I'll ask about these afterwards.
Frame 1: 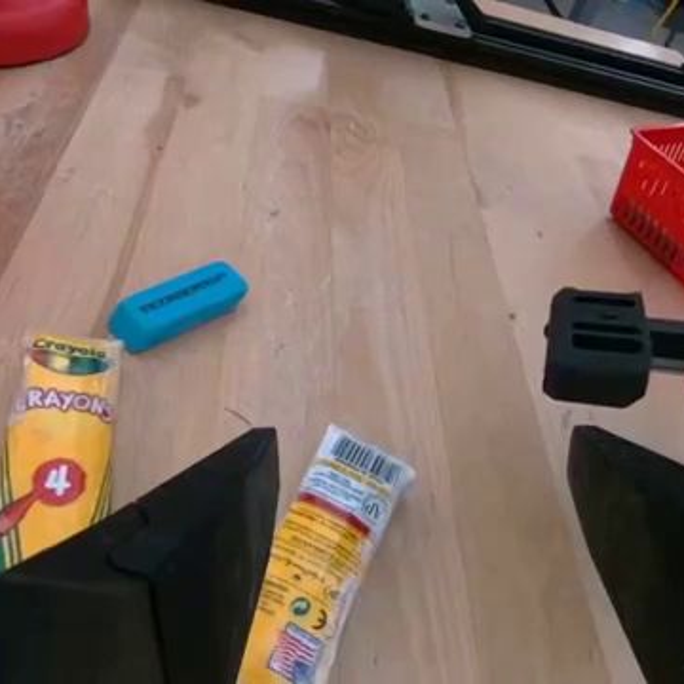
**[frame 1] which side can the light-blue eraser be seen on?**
left

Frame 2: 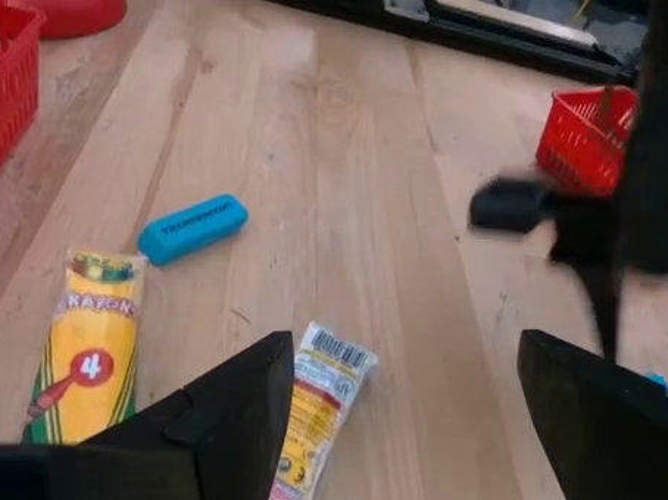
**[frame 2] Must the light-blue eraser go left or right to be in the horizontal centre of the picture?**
right

